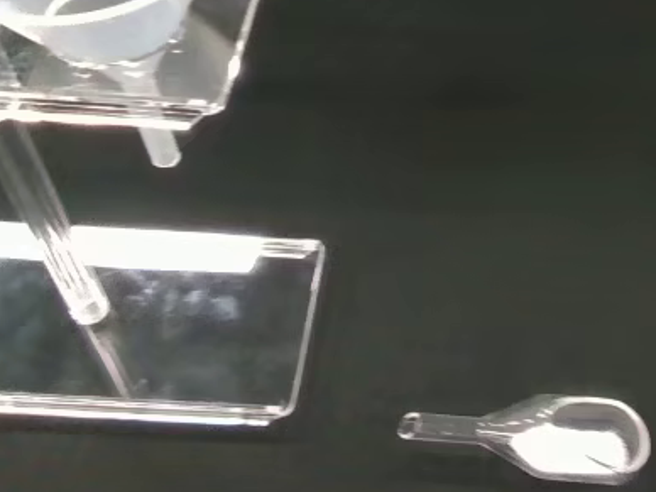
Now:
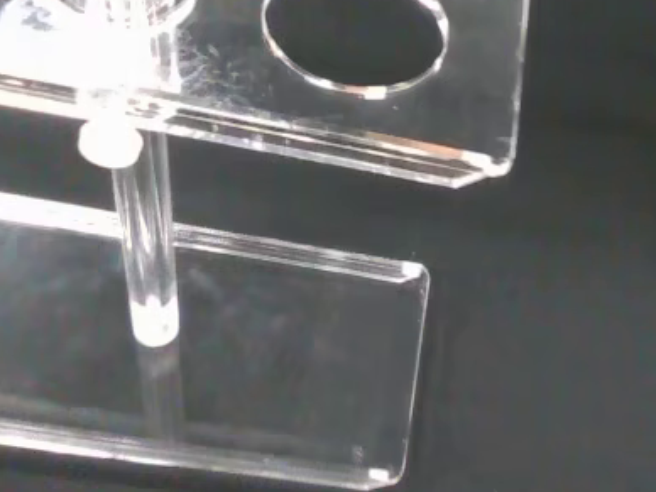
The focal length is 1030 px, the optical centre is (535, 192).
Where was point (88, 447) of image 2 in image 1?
[37, 406]
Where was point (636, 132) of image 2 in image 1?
[516, 109]
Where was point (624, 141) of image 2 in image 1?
[505, 117]
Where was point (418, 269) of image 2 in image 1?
[315, 244]
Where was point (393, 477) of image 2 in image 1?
[285, 410]
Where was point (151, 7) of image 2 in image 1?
out of view
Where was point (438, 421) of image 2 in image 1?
[328, 362]
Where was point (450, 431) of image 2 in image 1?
[338, 369]
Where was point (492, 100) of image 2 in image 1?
[218, 62]
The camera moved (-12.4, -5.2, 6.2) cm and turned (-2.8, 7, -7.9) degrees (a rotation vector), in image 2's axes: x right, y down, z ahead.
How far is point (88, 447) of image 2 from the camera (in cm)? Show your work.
Match in image 1: (37, 406)
Lens distortion: small
Corrected for the turn = (37, 406) rotated by (2.8, -7, 7.9) degrees = (-148, 284)
Disparity in x = -148 - 88 = -236 px
Pixels from centre = -148 - 535 = -683 px
Depth = (focal length × move right - pixels from centre × move ahead) / disparity = (1030 × (-12.4) - (-683) × 6.2) / (-236) = (-12772 - (-4234.6)) / (-236) = -8537.4 / (-236) = 36.2 cm
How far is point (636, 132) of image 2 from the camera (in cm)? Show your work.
Match in image 1: (516, 109)
Lens distortion: small
Corrected for the turn = (516, 109) rotated by (2.8, -7, 7.9) degrees = (404, 47)
Disparity in x = 404 - 636 = -232 px
Pixels from centre = 404 - 535 = -131 px
Depth = (focal length × move right - pixels from centre × move ahead) / disparity = (1030 × (-12.4) - (-131) × 6.2) / (-232) = (-12772 - (-812.2)) / (-232) = -11959.8 / (-232) = 51.6 cm
